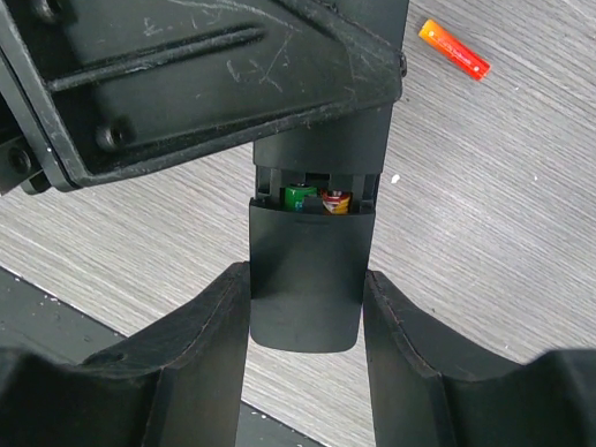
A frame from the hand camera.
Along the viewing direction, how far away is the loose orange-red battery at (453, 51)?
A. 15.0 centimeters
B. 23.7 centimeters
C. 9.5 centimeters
B
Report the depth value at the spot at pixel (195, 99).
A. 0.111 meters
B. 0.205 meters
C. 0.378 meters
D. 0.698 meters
A
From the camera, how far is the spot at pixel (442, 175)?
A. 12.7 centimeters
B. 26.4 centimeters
B
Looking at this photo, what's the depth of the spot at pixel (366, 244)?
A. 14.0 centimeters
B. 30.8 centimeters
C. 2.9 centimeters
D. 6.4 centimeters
A
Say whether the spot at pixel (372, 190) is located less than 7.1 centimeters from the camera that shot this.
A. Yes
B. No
B
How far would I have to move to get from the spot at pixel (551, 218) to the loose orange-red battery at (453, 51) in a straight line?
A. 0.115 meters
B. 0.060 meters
A
